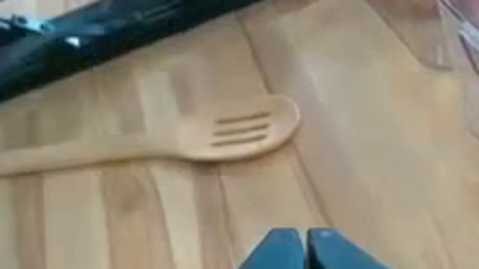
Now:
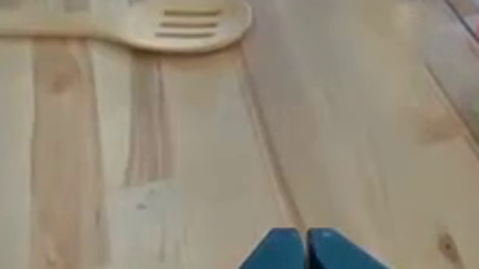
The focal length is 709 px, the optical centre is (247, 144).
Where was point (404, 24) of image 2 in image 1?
[446, 97]
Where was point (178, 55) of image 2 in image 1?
[235, 161]
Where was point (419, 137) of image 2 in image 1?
out of view
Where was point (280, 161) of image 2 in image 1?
hidden
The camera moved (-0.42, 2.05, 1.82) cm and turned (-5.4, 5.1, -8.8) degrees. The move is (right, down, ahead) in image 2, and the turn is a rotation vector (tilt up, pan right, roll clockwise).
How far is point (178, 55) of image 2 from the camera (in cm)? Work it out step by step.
In image 1: (235, 161)
Lens distortion: small
Corrected for the turn = (235, 161) rotated by (5.4, -5.1, 8.8) degrees = (174, 87)
Parallax in y = 87 − 55 = 32 px
Pixels from centre = 87 − 144 = -57 px
Depth = (focal length × move down − pixels from centre × move ahead) ÷ parallax = (709 × 2.05 − (-57) × 1.82) ÷ 32 = (1453.45 − (-103.74)) ÷ 32 = 1557.19 ÷ 32 = 48.7 cm
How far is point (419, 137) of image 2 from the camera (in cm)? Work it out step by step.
In image 1: out of view, so can't triangulate
Depth ≈ 40.6 cm
